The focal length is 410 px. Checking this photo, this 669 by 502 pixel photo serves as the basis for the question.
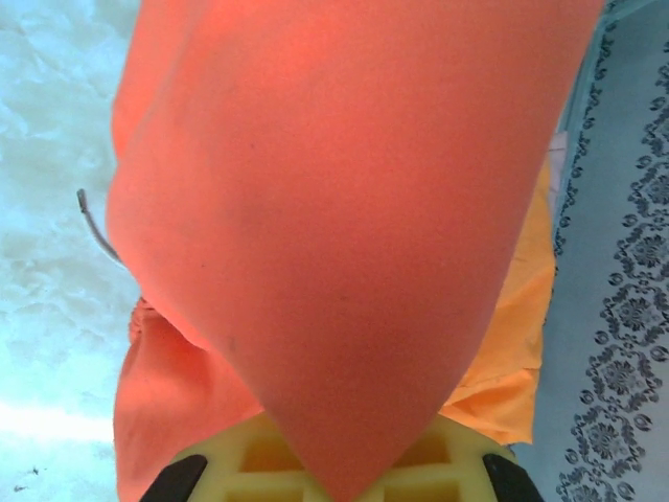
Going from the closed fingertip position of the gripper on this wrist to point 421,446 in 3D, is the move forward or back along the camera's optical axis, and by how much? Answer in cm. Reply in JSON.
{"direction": "back", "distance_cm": 2.4}

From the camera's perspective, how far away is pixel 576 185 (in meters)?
0.467

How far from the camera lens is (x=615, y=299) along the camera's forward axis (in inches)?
15.48

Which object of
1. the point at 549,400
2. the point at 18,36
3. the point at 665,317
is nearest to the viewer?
the point at 18,36

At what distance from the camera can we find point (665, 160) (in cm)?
38.0

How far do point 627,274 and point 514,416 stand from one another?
0.582ft

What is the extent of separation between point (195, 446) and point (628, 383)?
41.7 cm

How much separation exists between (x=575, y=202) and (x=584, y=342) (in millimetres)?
158

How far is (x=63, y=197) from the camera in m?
0.312

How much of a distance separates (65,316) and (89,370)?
47 millimetres

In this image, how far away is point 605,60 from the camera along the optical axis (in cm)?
46.8

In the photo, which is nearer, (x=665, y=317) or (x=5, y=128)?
(x=5, y=128)

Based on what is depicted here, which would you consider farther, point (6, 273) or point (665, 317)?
point (665, 317)

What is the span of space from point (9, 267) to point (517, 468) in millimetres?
367

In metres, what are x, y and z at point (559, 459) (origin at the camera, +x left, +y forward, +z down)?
(-0.225, 0.406, 0.204)

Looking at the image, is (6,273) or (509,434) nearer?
(6,273)

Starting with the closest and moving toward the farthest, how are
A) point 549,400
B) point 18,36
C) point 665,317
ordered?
point 18,36 < point 665,317 < point 549,400

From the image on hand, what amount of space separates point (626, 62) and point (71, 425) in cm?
64.2

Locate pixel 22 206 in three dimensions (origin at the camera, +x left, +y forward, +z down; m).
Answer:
(0.235, 0.306, -0.037)

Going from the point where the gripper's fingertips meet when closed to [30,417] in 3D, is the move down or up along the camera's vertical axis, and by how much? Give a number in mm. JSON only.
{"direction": "down", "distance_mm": 90}

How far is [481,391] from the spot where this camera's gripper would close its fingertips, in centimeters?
28.6

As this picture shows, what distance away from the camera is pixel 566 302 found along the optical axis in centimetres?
44.5

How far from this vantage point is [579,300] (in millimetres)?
430

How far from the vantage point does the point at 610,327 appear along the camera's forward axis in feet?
1.278

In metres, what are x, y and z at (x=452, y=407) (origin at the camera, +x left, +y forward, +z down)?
(-0.096, 0.335, 0.124)

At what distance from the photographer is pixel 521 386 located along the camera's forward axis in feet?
1.141

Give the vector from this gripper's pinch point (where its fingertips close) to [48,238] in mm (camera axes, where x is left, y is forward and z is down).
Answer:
(220, 218, -48)
